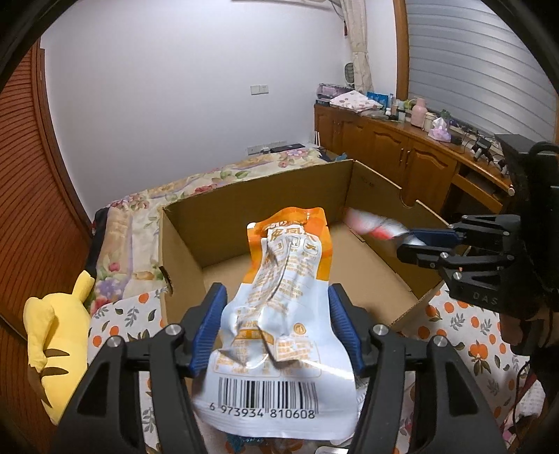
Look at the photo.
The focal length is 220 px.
The estimated depth of point (126, 190) from the camera is 64.1 in.
The camera's distance to point (331, 137) is greater than its distance to point (203, 314) by 72.5 in.
Of point (189, 355) and point (391, 175), the shallower in depth is point (189, 355).
